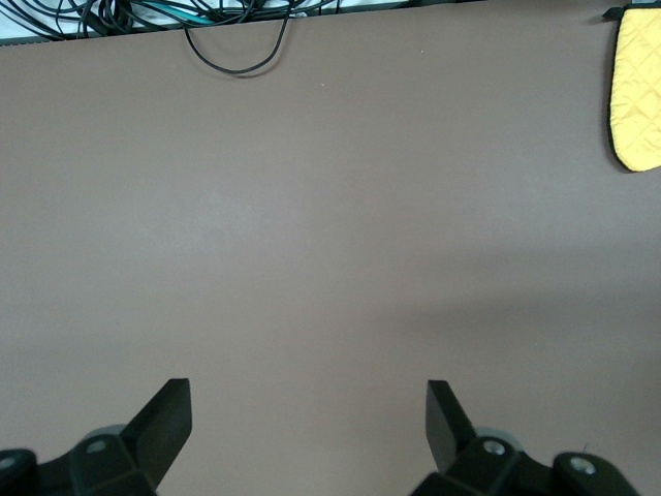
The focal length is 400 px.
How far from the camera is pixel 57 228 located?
0.628 meters

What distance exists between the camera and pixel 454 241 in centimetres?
60.4

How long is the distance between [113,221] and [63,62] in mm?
257

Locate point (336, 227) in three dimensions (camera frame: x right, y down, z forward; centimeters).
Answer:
(0.4, -3.7, 61.0)

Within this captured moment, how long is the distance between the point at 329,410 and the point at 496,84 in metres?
0.556

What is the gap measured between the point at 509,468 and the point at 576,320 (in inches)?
23.73

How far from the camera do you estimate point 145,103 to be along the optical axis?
2.014 feet

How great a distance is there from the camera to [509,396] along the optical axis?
610 mm

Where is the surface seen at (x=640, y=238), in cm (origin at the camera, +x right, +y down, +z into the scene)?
(45.8, -2.1, 59.2)

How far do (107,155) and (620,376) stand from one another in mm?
857

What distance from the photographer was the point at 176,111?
61.2 cm

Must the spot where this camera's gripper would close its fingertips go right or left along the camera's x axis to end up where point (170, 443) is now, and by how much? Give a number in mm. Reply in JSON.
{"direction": "left", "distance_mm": 44}

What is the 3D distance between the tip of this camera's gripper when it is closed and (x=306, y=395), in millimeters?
487

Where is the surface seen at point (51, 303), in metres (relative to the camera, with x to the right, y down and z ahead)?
(-0.451, 0.081, 0.633)

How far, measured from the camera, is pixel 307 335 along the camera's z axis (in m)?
0.619

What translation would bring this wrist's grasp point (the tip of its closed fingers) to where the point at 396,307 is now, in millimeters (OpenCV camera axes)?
(105, 21, 447)

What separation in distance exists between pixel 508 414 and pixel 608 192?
1.206ft

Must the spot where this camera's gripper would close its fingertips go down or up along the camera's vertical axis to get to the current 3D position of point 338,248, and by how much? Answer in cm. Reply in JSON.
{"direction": "up", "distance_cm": 6.8}

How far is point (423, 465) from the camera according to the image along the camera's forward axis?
24.43 inches

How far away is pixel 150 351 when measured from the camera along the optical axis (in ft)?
2.069

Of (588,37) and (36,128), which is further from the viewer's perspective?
(36,128)

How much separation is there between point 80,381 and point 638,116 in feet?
3.077

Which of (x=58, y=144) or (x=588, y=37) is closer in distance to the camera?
(x=588, y=37)

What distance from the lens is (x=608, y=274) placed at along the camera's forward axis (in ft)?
1.957
